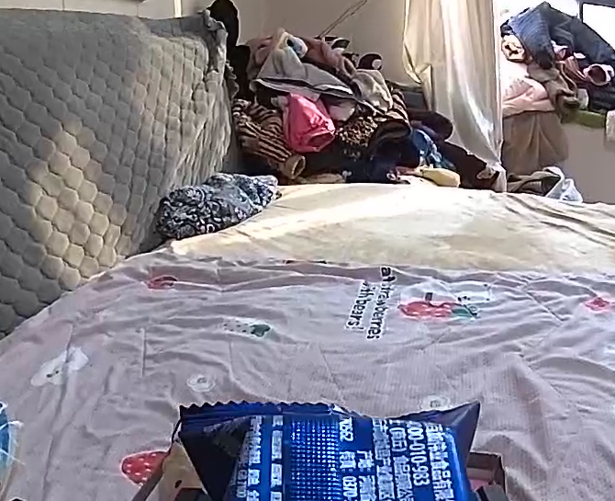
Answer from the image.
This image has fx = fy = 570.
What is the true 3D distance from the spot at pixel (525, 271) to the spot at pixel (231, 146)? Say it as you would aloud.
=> one thousand one hundred forty-six millimetres
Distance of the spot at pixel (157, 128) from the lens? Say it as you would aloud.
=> one thousand four hundred twenty-two millimetres
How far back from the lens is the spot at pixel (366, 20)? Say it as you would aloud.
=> two thousand five hundred fifty millimetres
